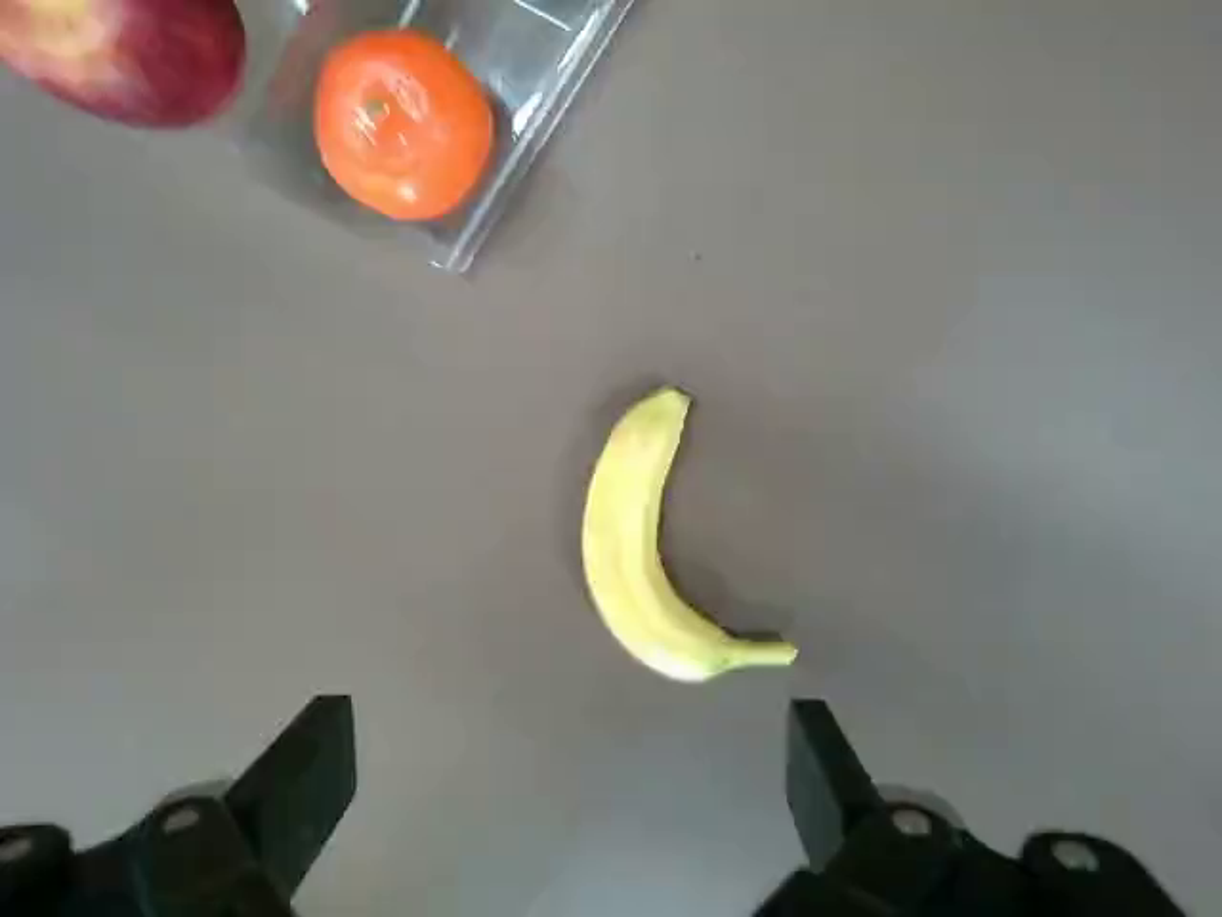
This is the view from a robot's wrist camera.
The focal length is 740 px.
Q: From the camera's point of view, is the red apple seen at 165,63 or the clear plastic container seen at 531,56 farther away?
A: In terms of distance to the camera, between the clear plastic container seen at 531,56 and the red apple seen at 165,63 the larger belongs to the clear plastic container.
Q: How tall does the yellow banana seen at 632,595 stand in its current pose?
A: In this pose, the height of the yellow banana seen at 632,595 is 2.6 centimetres.
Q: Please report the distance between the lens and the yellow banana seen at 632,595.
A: The range from the camera to the yellow banana seen at 632,595 is 40.9 centimetres.
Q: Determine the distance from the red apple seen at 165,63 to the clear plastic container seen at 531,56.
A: From the red apple seen at 165,63 to the clear plastic container seen at 531,56 it is 16.7 centimetres.
